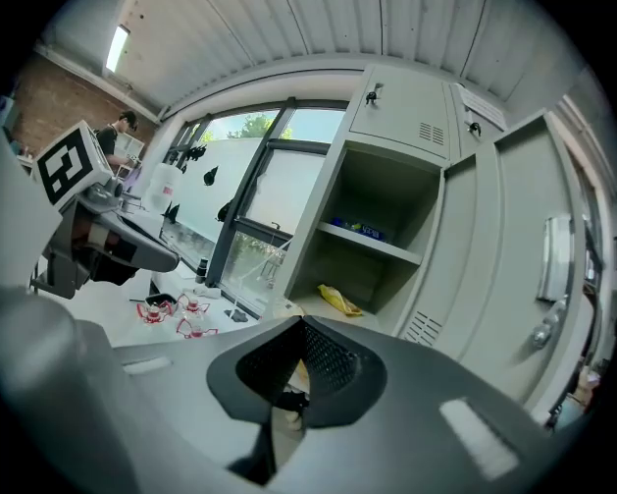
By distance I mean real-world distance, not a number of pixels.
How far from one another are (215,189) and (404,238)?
1.786 metres

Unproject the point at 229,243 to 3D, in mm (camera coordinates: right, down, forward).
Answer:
(-738, -35, 1279)

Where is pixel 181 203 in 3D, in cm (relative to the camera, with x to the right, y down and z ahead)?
(-173.2, -58.8, 161.3)

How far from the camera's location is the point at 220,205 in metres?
1.372

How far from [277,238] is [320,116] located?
4.233ft

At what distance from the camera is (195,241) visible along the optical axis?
1468 mm

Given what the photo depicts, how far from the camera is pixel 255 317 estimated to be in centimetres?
111.7

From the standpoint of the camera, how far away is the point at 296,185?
1149 millimetres

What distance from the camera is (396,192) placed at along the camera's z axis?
0.468 m

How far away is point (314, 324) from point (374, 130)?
42.4cm

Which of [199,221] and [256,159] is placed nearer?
[256,159]

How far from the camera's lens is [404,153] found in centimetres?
27.1

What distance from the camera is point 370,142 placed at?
29.3cm

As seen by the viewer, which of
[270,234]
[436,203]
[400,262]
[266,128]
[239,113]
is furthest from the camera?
[239,113]

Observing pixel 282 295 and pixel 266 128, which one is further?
pixel 266 128

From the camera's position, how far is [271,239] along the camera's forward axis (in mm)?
1119

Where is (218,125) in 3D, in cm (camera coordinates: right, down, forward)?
(-134.2, -181.6, 161.6)

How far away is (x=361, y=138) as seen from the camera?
29.9cm

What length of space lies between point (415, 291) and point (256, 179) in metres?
1.395

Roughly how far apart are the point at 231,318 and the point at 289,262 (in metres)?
0.961

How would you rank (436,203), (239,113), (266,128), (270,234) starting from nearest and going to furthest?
(436,203) < (270,234) < (266,128) < (239,113)

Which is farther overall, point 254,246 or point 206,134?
point 206,134

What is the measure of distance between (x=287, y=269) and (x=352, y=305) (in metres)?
0.243
